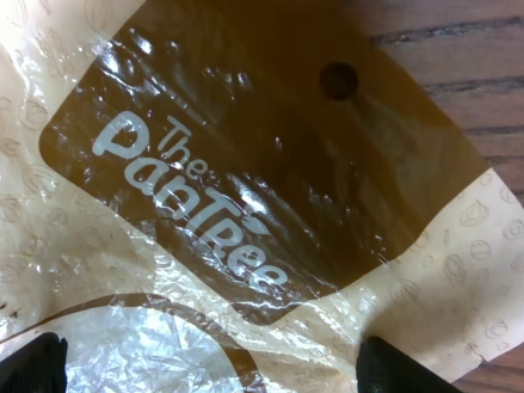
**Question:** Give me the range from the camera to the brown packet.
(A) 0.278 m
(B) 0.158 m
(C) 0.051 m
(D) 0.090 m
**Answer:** (D) 0.090 m

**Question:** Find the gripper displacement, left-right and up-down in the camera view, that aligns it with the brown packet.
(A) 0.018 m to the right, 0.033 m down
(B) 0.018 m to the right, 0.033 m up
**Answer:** (B) 0.018 m to the right, 0.033 m up

